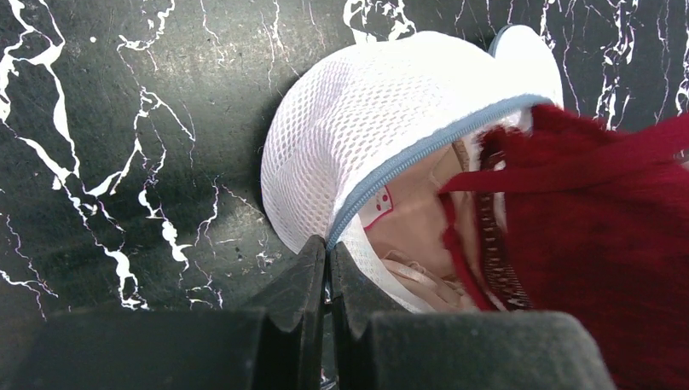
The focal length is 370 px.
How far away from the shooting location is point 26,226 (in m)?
0.199

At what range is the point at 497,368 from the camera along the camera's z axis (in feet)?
0.101

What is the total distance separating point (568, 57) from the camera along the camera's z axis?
0.354m

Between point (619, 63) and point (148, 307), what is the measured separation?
0.485 metres

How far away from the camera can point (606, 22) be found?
368 millimetres

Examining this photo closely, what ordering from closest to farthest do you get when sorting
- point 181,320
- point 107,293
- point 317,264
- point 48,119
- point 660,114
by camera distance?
point 181,320 < point 317,264 < point 48,119 < point 107,293 < point 660,114

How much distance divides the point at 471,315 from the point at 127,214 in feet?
0.772

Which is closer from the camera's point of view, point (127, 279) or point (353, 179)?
point (353, 179)

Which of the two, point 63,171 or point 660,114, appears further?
point 660,114

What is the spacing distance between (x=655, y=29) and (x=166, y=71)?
0.483 meters

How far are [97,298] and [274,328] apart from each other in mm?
237

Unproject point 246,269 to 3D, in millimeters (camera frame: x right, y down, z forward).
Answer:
(-70, 52, 257)

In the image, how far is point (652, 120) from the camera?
0.427m

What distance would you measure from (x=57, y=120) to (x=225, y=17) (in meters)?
0.113

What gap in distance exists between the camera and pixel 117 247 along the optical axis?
0.722 ft

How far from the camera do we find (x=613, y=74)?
0.385 m

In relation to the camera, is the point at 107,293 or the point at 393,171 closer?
the point at 393,171

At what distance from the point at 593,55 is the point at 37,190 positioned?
468mm

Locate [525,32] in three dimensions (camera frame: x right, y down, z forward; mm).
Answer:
(151, -135, 311)

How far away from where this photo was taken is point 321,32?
0.825 feet

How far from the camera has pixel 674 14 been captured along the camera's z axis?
40.8 centimetres

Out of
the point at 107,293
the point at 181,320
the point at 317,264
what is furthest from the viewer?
the point at 107,293

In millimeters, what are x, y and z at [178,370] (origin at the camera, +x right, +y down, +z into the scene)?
(-14, 15, 30)
